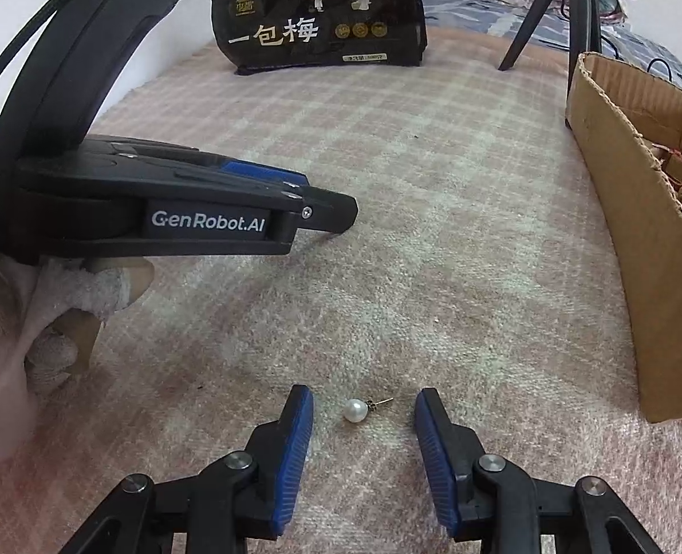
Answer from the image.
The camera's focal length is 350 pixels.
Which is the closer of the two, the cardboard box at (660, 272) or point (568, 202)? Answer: the cardboard box at (660, 272)
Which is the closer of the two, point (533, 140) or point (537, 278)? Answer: point (537, 278)
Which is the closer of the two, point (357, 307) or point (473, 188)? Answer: point (357, 307)
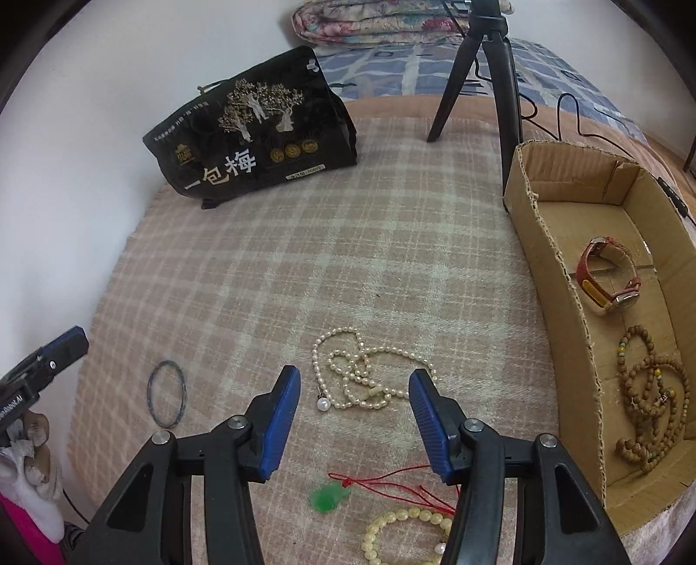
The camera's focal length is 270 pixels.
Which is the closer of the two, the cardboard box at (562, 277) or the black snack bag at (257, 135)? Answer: the cardboard box
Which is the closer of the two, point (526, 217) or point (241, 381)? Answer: point (526, 217)
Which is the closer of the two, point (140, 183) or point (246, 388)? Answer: point (246, 388)
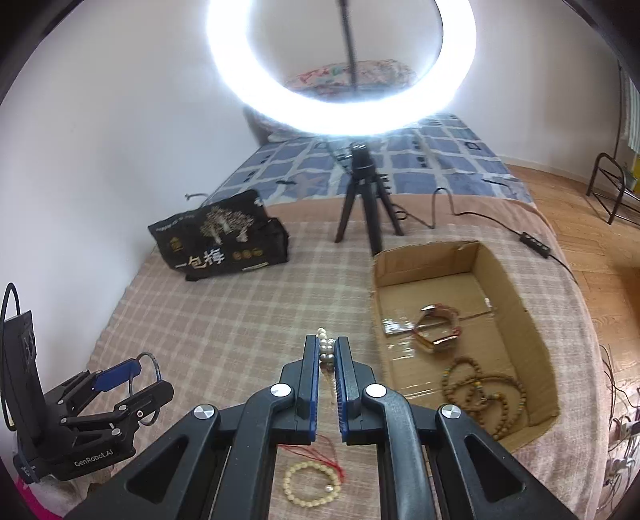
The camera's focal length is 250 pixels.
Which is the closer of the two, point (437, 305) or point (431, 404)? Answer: point (431, 404)
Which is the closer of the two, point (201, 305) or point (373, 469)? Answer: point (373, 469)
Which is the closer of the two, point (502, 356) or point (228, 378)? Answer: point (502, 356)
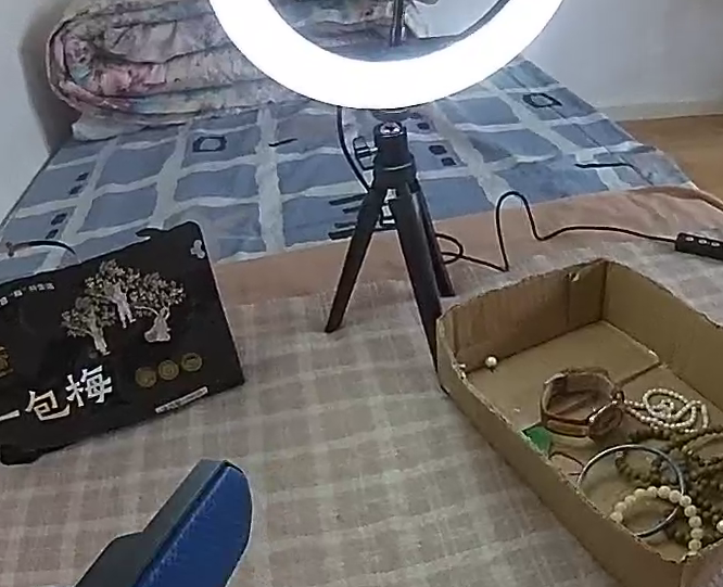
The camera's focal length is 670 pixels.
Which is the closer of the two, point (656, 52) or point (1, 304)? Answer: point (1, 304)
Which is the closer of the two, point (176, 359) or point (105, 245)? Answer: point (176, 359)
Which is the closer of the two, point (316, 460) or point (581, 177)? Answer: point (316, 460)
